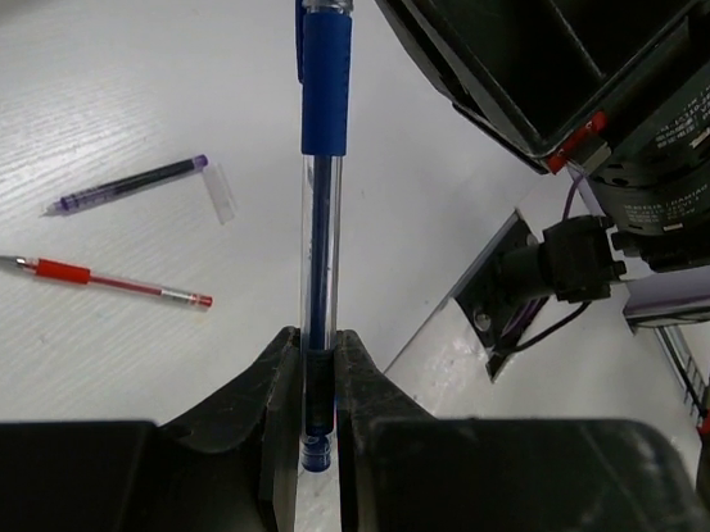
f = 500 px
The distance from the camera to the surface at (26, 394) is 270 mm.
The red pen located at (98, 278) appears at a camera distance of 308 mm.
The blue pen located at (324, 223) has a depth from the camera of 113 mm.
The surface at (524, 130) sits 139 mm from the camera.
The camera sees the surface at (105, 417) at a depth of 294 mm.
